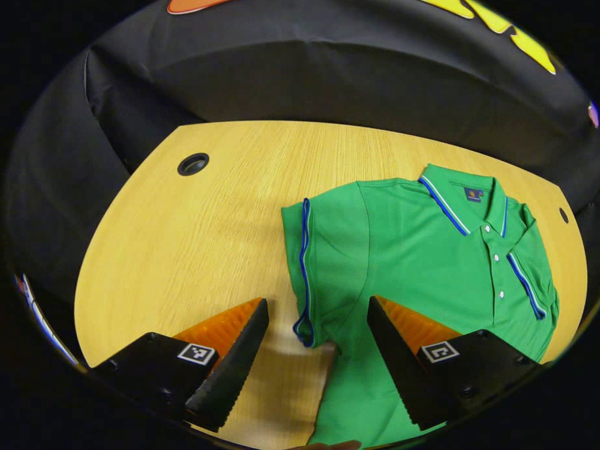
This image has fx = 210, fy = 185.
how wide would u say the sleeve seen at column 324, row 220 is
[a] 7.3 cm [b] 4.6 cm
a
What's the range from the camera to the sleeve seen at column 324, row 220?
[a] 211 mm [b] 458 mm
a
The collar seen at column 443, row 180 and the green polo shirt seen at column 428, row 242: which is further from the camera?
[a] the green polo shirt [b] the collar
b
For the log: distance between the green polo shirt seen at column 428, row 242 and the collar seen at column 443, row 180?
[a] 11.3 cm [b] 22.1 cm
a
